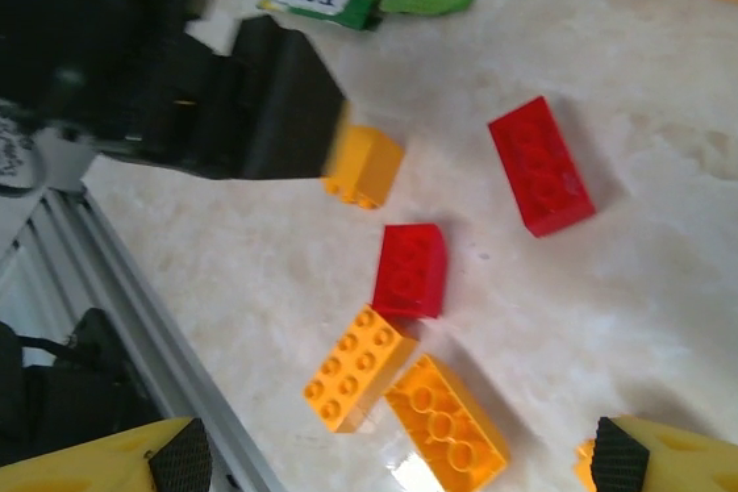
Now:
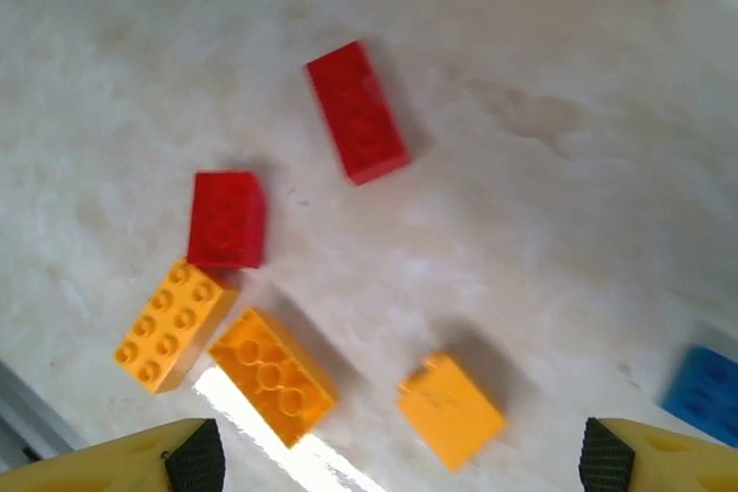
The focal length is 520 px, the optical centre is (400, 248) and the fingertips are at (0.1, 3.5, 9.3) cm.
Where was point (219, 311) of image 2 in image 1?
[397, 357]
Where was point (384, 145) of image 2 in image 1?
[566, 196]
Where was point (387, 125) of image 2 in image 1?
[570, 177]
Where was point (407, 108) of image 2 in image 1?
[592, 160]
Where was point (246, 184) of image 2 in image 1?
[429, 236]
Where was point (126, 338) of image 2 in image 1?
[315, 377]
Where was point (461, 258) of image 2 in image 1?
[655, 315]
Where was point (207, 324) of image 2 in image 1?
[385, 369]
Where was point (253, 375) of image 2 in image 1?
[424, 423]
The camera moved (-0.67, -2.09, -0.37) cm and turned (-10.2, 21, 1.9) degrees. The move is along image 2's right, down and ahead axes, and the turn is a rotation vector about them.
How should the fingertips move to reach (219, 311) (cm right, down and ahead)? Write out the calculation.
Same point in image 1: (397, 357)
Lens distortion: small
Corrected for the turn = (397, 357) rotated by (10.2, -21, -1.9) degrees = (201, 270)
Disparity in y = 270 - 311 = -41 px
Pixels from centre = 270 - 248 = 22 px
Depth = (focal length · move down - pixels from centre · move ahead) / disparity = (520 · (-2.09) - 22 · (-0.37)) / (-41) = (-1086.8 - (-8.14)) / (-41) = -1078.66 / (-41) = 26.3 cm
Right of the camera = (x - centre x) · depth / focal length = (219 - 400) · 26.3 / 520 = -9.2 cm
Down from the camera = (y - centre y) · depth / focal length = (311 - 248) · 26.3 / 520 = 3.2 cm
From the fingertips = (right, down, depth) - fingertips = (-9.2, 3.2, 26.3) - (0.1, 3.5, 9.3) = (-9.3, -0.3, 17.0) cm
Would the fingertips close on that exact spot? no
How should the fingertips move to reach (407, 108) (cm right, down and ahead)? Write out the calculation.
Same point in image 1: (592, 160)
Lens distortion: small
Corrected for the turn = (592, 160) rotated by (10.2, -21, -1.9) degrees = (392, 66)
Disparity in y = 66 - 108 = -42 px
Pixels from centre = 66 - 248 = -182 px
Depth = (focal length · move down - pixels from centre · move ahead) / disparity = (520 · (-2.09) - (-182) · (-0.37)) / (-42) = (-1086.8 - 67.34) / (-42) = -1154.14 / (-42) = 27.5 cm
Right of the camera = (x - centre x) · depth / focal length = (407 - 400) · 27.5 / 520 = 0.4 cm
Down from the camera = (y - centre y) · depth / focal length = (108 - 248) · 27.5 / 520 = -7.4 cm
From the fingertips = (right, down, depth) - fingertips = (0.4, -7.4, 27.5) - (0.1, 3.5, 9.3) = (0.3, -10.9, 18.2) cm
Would the fingertips close on that exact spot? no
